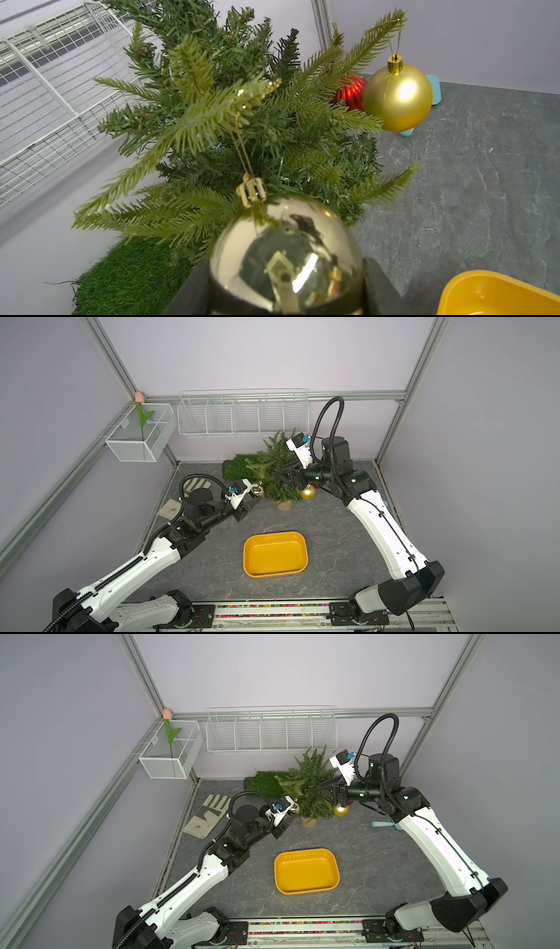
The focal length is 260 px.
In camera coordinates, the shiny bauble at pixel [285, 257] has a depth of 7 cm.
